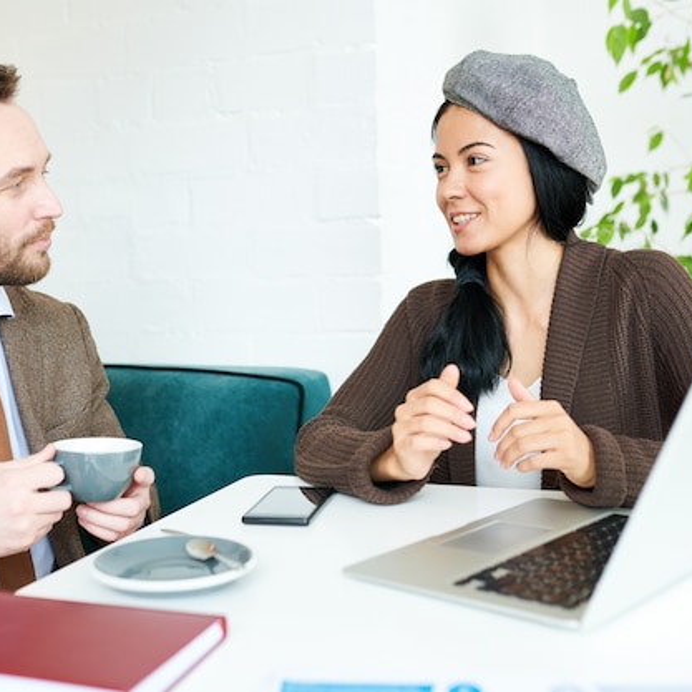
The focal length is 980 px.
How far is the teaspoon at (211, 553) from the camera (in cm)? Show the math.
Edges: (184, 547), (243, 563)
Real span across the line of sight ≈ 5.8 cm
Span in the image = sqrt((243 - 184)^2 + (563 - 547)^2) = 61 px
Depth = focal length * real span / span in the image = 980 * 5.8 / 61 = 93.2 cm
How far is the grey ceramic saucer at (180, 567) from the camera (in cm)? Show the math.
Edges: (93, 568), (253, 559)
Real span across the line of sight ≈ 14.9 cm
Span in the image = sqrt((253 - 93)^2 + (568 - 559)^2) = 160 px
Depth = focal length * real span / span in the image = 980 * 14.9 / 160 = 91.3 cm
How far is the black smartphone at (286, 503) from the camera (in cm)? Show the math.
Edges: (241, 520), (332, 493)
Real span across the line of sight ≈ 11.3 cm
Span in the image = sqrt((332 - 241)^2 + (520 - 493)^2) = 95 px
Depth = focal length * real span / span in the image = 980 * 11.3 / 95 = 116.6 cm
